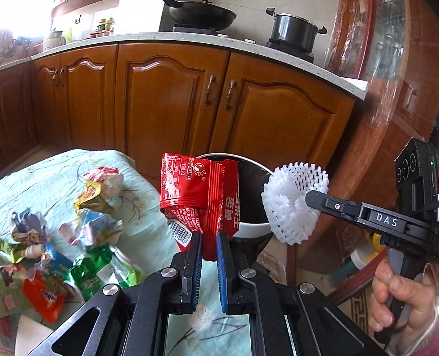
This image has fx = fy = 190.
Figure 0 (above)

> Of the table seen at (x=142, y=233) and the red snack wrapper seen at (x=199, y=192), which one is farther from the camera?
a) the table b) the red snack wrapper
a) the table
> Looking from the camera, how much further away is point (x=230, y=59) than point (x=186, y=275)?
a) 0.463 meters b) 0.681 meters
a) 0.463 meters
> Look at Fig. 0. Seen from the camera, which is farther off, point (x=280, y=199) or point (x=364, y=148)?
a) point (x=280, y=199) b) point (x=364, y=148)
b) point (x=364, y=148)
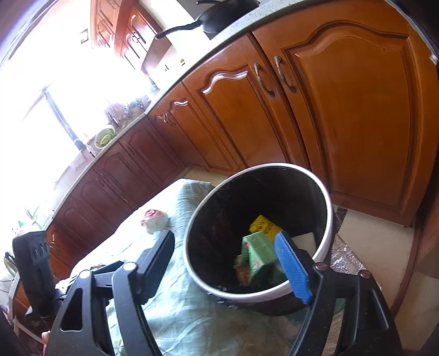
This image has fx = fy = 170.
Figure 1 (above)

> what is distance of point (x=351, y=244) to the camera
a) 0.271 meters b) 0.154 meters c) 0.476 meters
c) 0.476 meters
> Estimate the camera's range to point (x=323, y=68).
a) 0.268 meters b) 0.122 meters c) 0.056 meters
a) 0.268 meters
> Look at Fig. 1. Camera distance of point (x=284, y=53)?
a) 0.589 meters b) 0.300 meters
b) 0.300 meters
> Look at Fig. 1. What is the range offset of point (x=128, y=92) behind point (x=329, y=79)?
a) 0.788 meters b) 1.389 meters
b) 1.389 meters
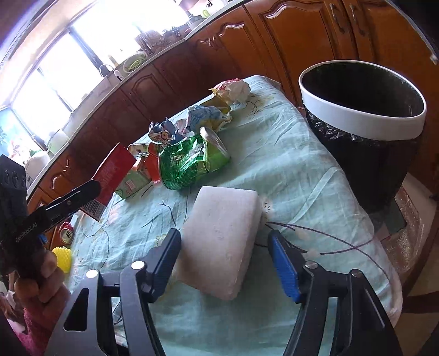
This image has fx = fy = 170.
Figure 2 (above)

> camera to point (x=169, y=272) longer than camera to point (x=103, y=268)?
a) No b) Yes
a) No
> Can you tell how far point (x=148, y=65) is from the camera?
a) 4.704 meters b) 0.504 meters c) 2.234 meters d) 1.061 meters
d) 1.061 meters
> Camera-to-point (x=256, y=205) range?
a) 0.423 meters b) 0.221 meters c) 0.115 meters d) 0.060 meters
c) 0.115 meters
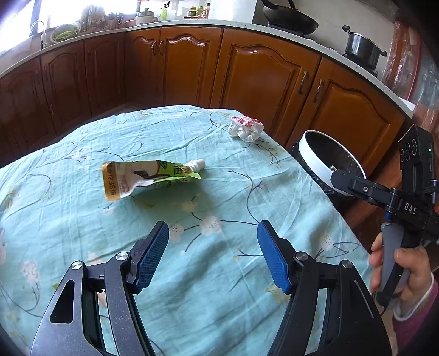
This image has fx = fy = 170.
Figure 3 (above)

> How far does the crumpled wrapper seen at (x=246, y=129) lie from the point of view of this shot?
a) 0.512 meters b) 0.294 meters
b) 0.294 meters
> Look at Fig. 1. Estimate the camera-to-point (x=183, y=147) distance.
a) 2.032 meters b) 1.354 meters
b) 1.354 meters
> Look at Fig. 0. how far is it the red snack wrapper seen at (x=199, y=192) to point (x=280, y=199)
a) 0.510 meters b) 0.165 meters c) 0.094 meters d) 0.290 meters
c) 0.094 meters
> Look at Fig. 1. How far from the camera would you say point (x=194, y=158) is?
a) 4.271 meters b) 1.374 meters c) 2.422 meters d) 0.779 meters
b) 1.374 meters
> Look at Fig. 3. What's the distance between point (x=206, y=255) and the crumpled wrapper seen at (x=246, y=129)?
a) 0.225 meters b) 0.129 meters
a) 0.225 meters
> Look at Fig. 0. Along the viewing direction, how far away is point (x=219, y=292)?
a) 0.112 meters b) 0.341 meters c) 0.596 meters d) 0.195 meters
d) 0.195 meters
